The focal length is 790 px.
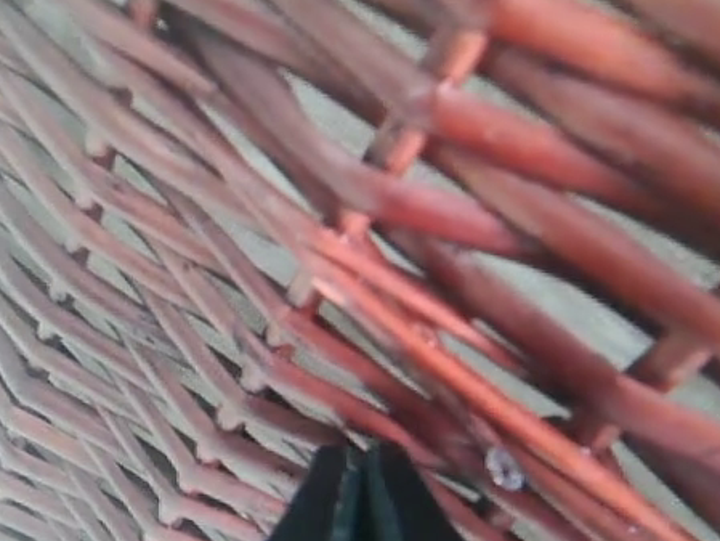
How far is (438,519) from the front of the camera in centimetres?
9.2

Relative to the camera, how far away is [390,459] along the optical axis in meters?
0.108

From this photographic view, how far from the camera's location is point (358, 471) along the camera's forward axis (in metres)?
0.105

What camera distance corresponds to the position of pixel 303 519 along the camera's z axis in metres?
0.092
